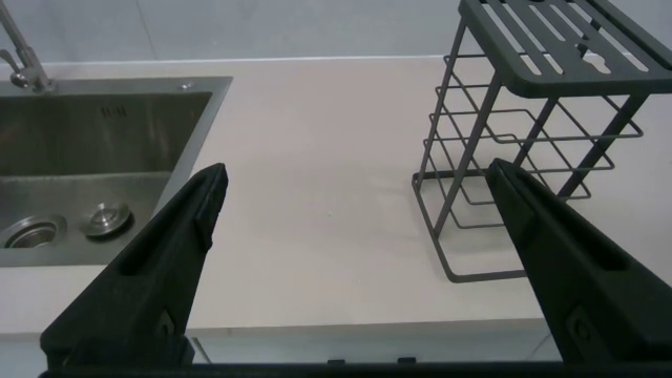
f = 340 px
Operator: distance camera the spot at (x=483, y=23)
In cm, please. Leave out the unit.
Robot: 22.3
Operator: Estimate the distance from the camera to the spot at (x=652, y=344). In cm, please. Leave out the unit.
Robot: 6.2
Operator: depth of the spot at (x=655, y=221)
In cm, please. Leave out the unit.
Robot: 32.3
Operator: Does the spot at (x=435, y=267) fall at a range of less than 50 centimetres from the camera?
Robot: Yep.
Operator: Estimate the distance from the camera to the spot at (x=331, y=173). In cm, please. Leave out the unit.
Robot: 41.1
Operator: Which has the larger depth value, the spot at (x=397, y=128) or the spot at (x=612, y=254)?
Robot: spot at (x=397, y=128)
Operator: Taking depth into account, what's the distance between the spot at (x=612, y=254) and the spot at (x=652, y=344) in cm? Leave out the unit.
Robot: 2.5
